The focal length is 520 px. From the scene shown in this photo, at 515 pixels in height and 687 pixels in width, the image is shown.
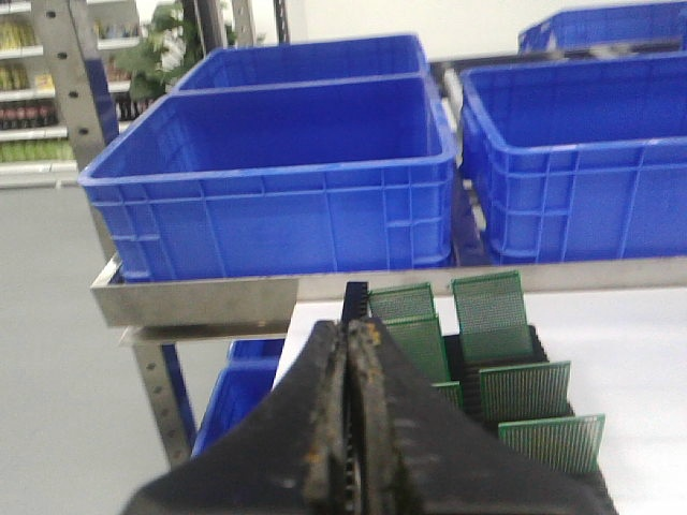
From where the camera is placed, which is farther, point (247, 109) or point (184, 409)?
point (184, 409)

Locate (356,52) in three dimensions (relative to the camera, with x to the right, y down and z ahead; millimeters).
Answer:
(26, -380, 1106)

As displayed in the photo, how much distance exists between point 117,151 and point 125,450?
1.066m

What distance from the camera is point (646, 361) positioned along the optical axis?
1.634 ft

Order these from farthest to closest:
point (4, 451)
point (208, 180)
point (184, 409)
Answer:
point (4, 451), point (184, 409), point (208, 180)

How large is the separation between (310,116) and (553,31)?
128.4 cm

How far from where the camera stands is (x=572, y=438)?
32.7 centimetres

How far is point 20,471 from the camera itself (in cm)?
138.6

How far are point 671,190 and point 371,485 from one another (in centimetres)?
59.6

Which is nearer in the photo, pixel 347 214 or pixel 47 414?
pixel 347 214

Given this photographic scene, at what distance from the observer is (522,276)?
24.32 inches

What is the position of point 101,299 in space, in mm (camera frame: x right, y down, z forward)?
(-304, 83, 663)

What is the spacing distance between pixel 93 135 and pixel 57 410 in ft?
3.915

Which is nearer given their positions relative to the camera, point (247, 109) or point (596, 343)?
point (596, 343)

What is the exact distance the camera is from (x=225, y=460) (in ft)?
0.204

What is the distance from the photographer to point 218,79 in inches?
43.30

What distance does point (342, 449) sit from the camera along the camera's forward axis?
87mm

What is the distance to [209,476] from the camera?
5.7 cm

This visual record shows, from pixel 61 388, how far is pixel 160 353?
1.082 m

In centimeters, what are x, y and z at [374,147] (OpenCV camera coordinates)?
(4.9, -14.2, 86.5)

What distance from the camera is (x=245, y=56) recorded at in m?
1.131

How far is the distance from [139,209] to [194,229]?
64 millimetres

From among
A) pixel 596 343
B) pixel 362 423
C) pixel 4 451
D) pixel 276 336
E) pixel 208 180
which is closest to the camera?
pixel 362 423
